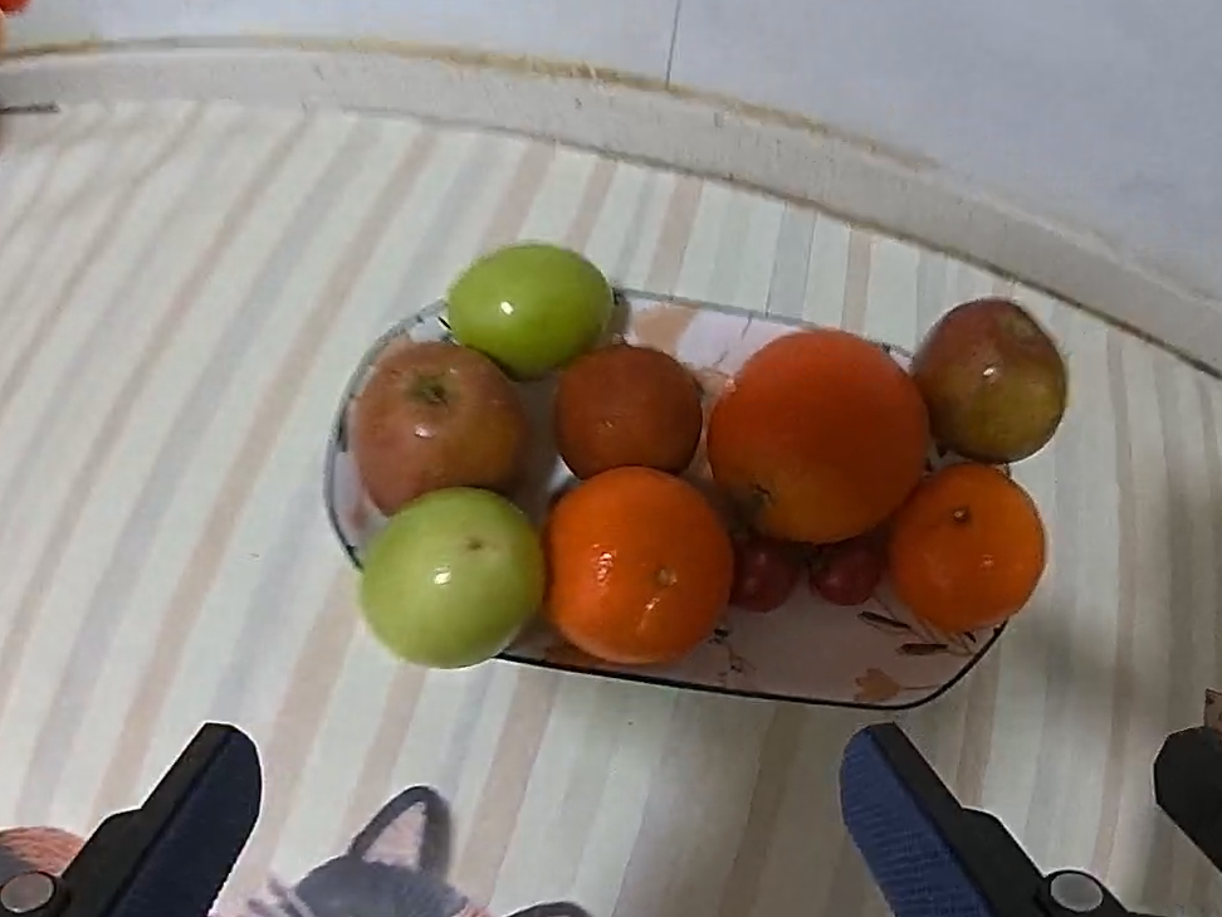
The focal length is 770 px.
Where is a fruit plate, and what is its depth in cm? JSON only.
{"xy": [871, 654], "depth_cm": 27.4}
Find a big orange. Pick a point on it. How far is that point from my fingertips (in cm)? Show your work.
Where the fingertips would meet: pixel (544, 712), depth ~ 13.1 cm
Big orange: pixel (641, 557), depth ~ 23.5 cm
Forward = object depth - fingertip depth = 23.5 - 13.1 = 10.4 cm
Right of the fingertips ~ 3.0 cm
Down from the fingertips ~ -2.0 cm
Total distance = sqrt(forward**2 + right**2 + down**2) = sqrt(10.4**2 + 3.0**2 + (-2.0)**2) = 11.0 cm
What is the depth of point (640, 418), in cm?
26.3
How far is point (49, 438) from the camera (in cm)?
32.1
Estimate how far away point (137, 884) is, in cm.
7.4
